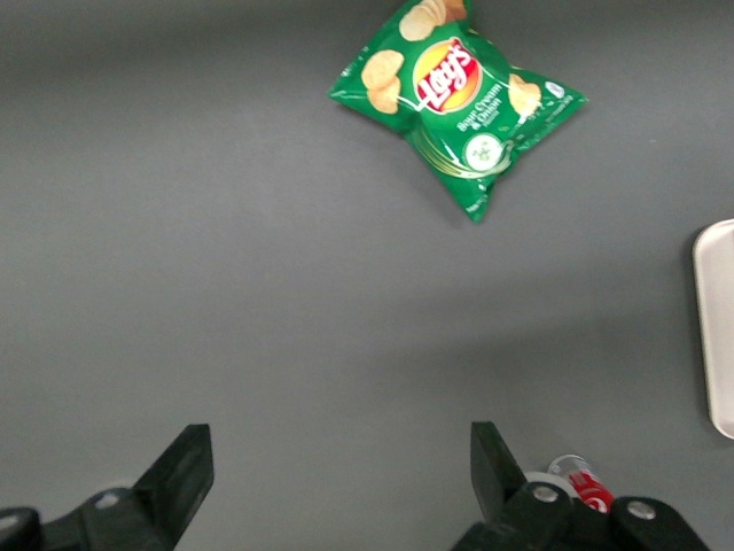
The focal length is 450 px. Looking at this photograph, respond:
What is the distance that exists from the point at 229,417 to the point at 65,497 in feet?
0.827

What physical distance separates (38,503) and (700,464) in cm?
85.1

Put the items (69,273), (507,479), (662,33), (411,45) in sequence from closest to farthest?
(507,479), (411,45), (662,33), (69,273)

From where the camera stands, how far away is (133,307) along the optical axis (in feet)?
1.767

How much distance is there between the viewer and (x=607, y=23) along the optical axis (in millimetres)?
475

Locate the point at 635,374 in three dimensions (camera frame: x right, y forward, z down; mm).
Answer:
(322, 536, 113)

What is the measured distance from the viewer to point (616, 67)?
482mm

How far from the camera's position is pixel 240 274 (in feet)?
1.733

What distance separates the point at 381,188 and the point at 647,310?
0.346m

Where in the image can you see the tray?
[718, 334]

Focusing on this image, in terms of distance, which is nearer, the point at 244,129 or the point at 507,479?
the point at 507,479

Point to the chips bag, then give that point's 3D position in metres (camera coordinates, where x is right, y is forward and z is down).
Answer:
(459,86), at (0.083, 0.416, -0.183)

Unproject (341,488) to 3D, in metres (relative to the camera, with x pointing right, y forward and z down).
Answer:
(-0.038, 0.569, 0.266)

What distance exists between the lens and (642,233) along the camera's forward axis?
1.673ft

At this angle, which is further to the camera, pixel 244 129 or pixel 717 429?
pixel 717 429

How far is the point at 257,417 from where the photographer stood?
21.91 inches

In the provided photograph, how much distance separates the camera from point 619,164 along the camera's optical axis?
19.62 inches

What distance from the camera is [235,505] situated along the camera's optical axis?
1.894 feet

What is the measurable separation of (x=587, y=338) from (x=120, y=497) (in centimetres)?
53.2

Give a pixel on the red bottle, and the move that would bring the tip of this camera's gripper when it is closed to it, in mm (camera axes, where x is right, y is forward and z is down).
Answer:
(578,475), offset (257, 356, 176)
